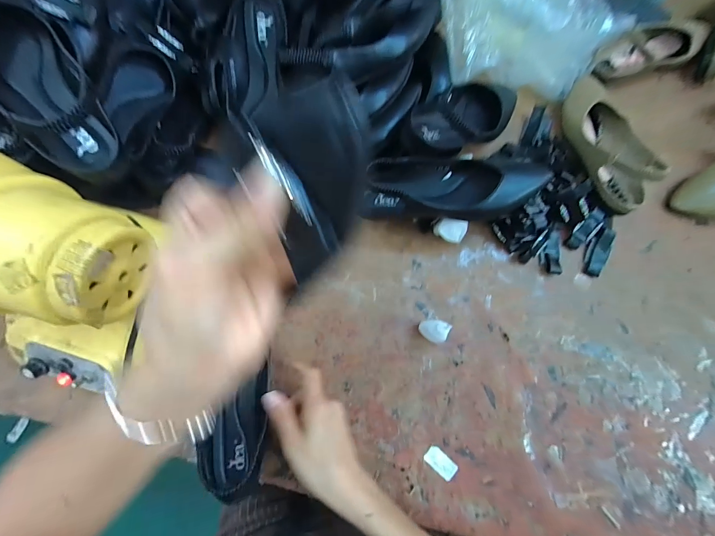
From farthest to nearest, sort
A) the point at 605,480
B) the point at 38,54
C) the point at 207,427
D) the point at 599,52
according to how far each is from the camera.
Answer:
1. the point at 599,52
2. the point at 605,480
3. the point at 38,54
4. the point at 207,427

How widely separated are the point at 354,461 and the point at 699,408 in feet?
1.519

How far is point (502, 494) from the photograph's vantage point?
0.379 metres

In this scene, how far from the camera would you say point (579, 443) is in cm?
39.7

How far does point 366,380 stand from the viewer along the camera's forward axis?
40.7 centimetres

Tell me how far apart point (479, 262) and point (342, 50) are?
12.77 inches

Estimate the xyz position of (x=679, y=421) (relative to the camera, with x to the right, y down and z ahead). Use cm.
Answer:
(41.3, 19.7, 40.5)

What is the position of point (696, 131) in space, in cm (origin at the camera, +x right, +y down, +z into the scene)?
(59.6, -24.1, 55.4)

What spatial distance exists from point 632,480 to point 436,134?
49.6 cm

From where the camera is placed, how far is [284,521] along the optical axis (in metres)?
0.420

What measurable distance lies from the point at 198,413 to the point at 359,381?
243mm

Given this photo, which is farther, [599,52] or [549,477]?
[599,52]

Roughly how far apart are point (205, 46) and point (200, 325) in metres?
0.471

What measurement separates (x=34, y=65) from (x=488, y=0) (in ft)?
1.665

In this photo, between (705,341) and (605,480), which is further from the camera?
(705,341)

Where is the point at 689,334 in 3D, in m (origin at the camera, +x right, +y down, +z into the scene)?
(0.459, 0.091, 0.436)

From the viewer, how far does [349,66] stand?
0.377 m

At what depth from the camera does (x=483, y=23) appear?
0.418 meters

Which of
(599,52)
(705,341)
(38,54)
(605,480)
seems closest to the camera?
(38,54)

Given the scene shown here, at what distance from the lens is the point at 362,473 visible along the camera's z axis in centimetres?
32.8

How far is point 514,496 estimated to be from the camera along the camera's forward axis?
37.8 centimetres

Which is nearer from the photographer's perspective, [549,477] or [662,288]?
[549,477]

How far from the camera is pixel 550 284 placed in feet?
1.470
